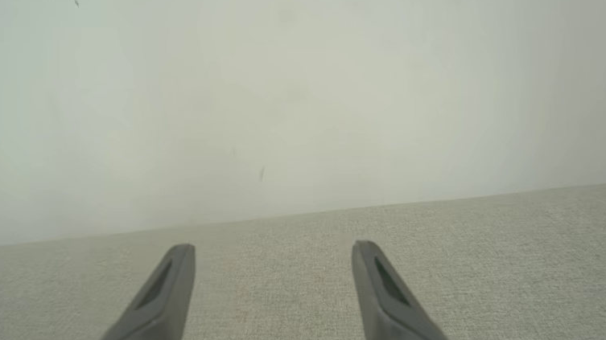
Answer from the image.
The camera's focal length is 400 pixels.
So how far away from us is pixel (317, 164) in this picture? Reply in plain English.
=> Maybe 0.543 m.
How much distance separates the camera from pixel (545, 79)? Reply in plain English.
=> I'd say 0.493 m.
Estimate the camera's range to pixel (143, 228). Reply in plain English.
=> Looks like 0.592 m.
is pixel (454, 272) nearer to camera compared to pixel (463, 0)
Yes or no?
=> Yes.
What is the depth value of pixel (27, 111)? Reply in plain English.
=> About 0.553 m from the camera.
Need depth of pixel (15, 190) from the camera. Reply in plain English.
=> It's about 0.591 m away.
What's the 3D distance pixel (454, 272) to pixel (463, 0)? Reply in plain English.
=> Roughly 0.342 m.
